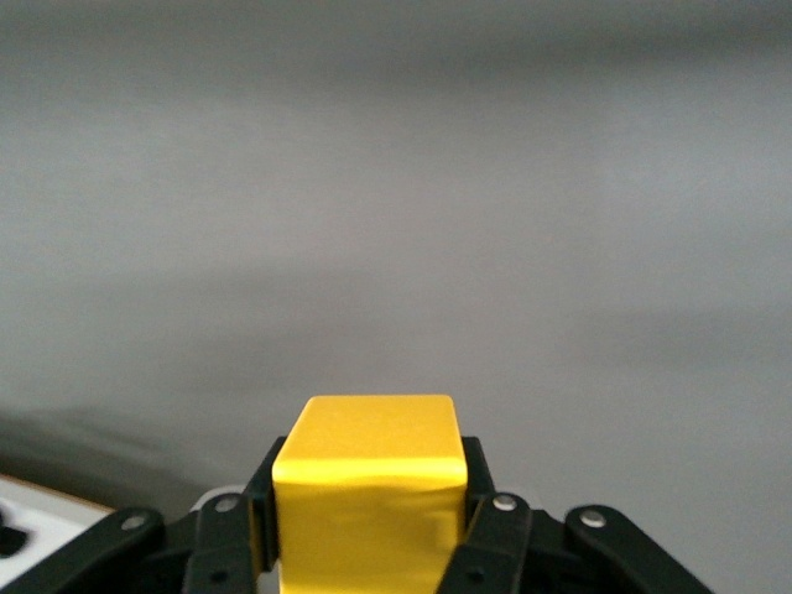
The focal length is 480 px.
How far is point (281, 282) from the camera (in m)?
0.48
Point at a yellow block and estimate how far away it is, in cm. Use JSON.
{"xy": [369, 470], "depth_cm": 11.9}
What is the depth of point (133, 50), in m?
0.43
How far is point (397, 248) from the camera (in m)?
0.46
